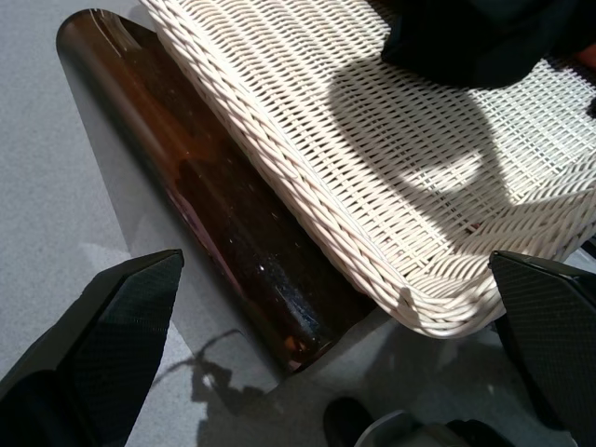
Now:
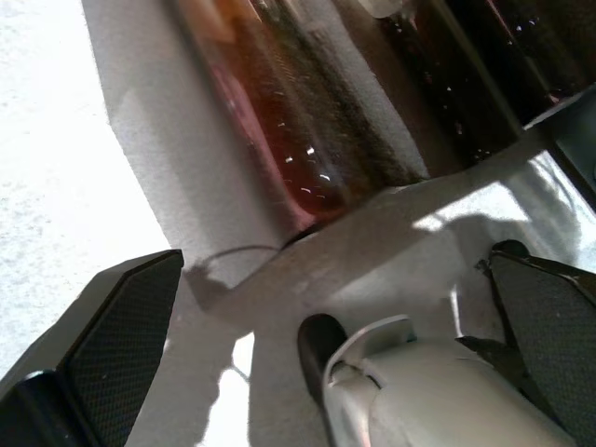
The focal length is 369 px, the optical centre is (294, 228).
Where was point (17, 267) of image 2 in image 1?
hidden
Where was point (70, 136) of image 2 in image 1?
[96, 268]
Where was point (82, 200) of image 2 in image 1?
hidden
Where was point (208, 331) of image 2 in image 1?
[239, 433]
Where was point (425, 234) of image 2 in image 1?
hidden
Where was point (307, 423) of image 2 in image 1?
out of view
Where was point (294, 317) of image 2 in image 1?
[318, 404]
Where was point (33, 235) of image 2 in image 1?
hidden
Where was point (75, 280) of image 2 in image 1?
hidden
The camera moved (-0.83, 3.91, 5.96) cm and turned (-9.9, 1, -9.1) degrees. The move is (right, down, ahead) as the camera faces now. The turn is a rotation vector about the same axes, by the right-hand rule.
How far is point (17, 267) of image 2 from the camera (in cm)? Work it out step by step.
Same point in image 1: hidden, so can't triangulate
Depth by eye ≈ 42.4 cm
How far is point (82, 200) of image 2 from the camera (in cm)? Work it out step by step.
Same point in image 1: hidden, so can't triangulate
Depth by eye ≈ 45.7 cm
